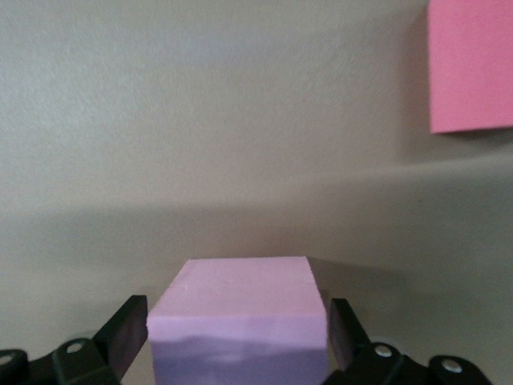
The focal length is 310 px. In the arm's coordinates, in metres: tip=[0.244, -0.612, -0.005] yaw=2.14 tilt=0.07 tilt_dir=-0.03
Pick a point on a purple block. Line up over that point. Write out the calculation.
Purple block: pixel (237, 321)
Spot straight below the gripper: (239, 312)
Offset right in the image ~ 0.005 m
Offset up in the image ~ 0.026 m (as if seen from straight overhead; perspective puts the point's pixel below the landing spot)
Image right, in the arm's axes = (cos(yaw), sin(yaw)) = (cos(2.14), sin(2.14)) = (-0.539, 0.842)
Image up, in the arm's axes = (-sin(yaw), cos(yaw)) = (-0.842, -0.539)
Move = offset right * image right + offset up * image up = 0.005 * (-0.539, 0.842) + 0.026 * (-0.842, -0.539) = (-0.025, -0.010) m
Target = tip + move = (0.244, -0.612) + (-0.025, -0.010) = (0.219, -0.622) m
Length of the move = sqrt((-0.025)**2 + (-0.010)**2) = 0.027 m
Lined up already (within 0.02 m)? 0.027 >= 0.02, so no
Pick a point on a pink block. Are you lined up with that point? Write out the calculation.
Pink block: pixel (470, 63)
Spot straight below the gripper: (239, 312)
Offset right in the image ~ 0.089 m
Offset up in the image ~ 0.114 m
Image right, in the arm's axes = (cos(yaw), sin(yaw)) = (cos(2.14), sin(2.14)) = (-0.539, 0.842)
Image up, in the arm's axes = (-sin(yaw), cos(yaw)) = (-0.842, -0.539)
Move = offset right * image right + offset up * image up = 0.089 * (-0.539, 0.842) + 0.114 * (-0.842, -0.539) = (-0.144, 0.013) m
Target = tip + move = (0.244, -0.612) + (-0.144, 0.013) = (0.100, -0.599) m
Length of the move = sqrt((-0.144)**2 + 0.013**2) = 0.145 m
Lined up (within 0.02 m)? 0.145 >= 0.02, so no
